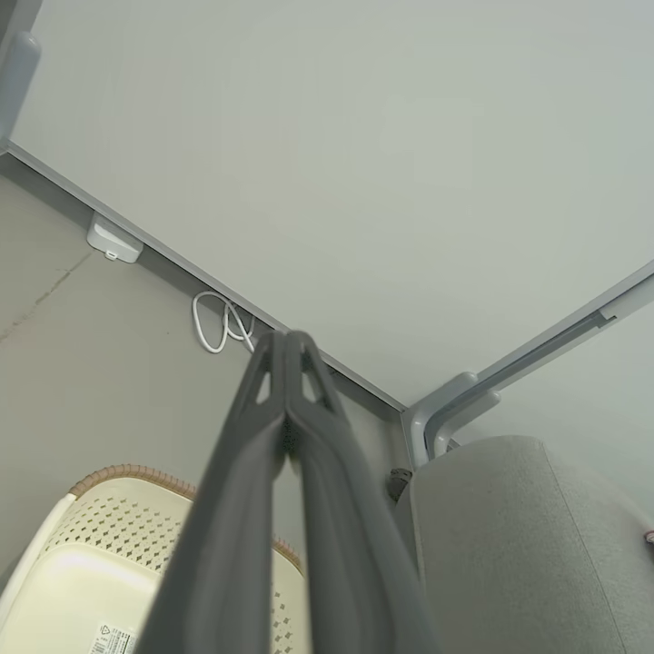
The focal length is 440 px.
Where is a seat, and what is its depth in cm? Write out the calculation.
Location: (516, 544)
Edges: (414, 545), (652, 545)
Span in the image = 652 − 414 = 238 px
Physical span ≈ 30.6 cm
Distance from the camera = focal length × physical span / span in the image = 440 × 30.6 / 238 = 56.6 cm
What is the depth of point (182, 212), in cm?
74.4
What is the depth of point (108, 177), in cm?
71.6
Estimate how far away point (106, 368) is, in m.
0.644
